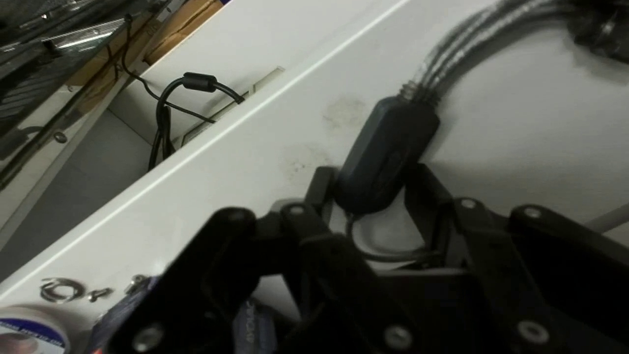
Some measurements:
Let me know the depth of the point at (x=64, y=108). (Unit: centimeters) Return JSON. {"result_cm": 33.2}
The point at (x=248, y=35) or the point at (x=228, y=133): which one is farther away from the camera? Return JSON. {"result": "point at (x=248, y=35)"}
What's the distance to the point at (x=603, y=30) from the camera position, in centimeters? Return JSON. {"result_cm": 13.3}
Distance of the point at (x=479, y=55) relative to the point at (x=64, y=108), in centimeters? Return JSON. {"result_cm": 35.0}
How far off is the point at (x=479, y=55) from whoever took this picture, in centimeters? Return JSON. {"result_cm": 14.6}
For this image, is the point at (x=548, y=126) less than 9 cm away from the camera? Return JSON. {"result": false}
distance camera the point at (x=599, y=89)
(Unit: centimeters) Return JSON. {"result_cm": 15.9}
